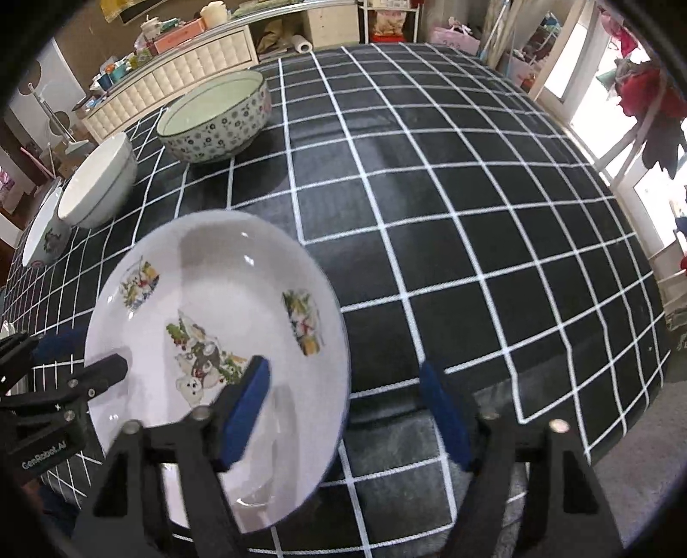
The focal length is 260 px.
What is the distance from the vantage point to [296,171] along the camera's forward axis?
0.604 feet

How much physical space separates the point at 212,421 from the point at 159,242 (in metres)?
0.126

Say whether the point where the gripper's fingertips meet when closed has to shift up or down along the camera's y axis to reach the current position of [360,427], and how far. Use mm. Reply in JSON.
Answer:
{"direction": "down", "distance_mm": 34}

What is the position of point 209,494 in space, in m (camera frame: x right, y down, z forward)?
(-0.031, 0.047, 0.041)

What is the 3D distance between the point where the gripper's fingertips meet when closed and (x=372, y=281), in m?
0.049

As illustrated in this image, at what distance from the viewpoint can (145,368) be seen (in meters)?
0.132

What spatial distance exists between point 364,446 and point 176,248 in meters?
0.160

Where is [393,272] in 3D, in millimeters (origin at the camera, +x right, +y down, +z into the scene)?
(28, -11, 150)

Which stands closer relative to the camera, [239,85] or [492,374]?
[492,374]

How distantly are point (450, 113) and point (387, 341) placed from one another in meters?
0.233

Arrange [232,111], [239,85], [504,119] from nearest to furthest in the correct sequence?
[232,111] < [239,85] < [504,119]

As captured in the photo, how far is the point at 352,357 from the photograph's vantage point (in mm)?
136

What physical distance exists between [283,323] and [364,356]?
0.046m

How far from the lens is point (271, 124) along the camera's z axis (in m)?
0.211

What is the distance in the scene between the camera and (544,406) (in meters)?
0.114

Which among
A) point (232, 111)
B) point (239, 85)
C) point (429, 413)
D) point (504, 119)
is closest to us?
point (429, 413)

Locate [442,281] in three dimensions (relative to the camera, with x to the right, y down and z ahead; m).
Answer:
(0.057, -0.005, 0.146)

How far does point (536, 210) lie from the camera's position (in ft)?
0.525

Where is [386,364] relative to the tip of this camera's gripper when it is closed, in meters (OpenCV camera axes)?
(0.021, 0.002, 0.004)

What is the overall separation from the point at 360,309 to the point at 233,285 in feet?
0.243

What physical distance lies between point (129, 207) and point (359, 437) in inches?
11.42

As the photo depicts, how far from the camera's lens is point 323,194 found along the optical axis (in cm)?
17.3

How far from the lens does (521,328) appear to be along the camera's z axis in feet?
0.435

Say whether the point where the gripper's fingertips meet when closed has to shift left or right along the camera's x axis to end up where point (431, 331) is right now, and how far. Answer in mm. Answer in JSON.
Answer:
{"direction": "right", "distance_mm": 47}

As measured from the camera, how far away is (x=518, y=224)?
15.6 cm

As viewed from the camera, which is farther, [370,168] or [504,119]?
[504,119]
